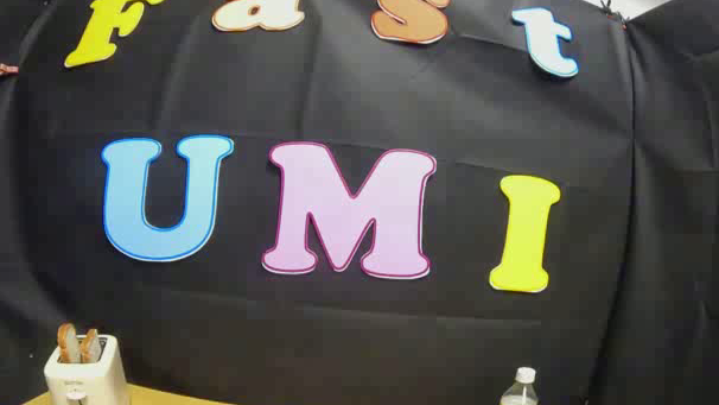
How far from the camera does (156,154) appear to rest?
80.1 centimetres

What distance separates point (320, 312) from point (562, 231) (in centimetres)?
62.9

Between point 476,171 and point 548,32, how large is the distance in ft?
2.001

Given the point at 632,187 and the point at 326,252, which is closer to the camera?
the point at 326,252

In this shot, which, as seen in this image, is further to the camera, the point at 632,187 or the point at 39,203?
the point at 632,187

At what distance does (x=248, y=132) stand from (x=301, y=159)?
143 mm

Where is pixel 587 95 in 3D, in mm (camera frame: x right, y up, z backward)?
(638, 382, -941)

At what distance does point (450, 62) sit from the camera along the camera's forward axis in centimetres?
90.5

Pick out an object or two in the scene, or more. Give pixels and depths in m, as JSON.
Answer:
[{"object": "bottle", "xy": [516, 404], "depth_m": 0.485}, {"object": "toaster", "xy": [87, 386], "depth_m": 0.437}]

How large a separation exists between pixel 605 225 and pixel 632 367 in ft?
1.490

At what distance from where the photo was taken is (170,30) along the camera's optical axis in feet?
2.799

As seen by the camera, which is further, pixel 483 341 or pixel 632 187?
pixel 632 187

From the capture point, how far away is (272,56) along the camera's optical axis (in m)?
0.859

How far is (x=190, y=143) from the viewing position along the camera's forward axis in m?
0.809

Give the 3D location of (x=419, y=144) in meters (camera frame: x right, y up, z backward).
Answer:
(0.132, 0.152, -0.858)

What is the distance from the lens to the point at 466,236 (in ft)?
2.764

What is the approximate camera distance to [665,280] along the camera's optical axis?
30.01 inches

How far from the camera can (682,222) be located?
756mm
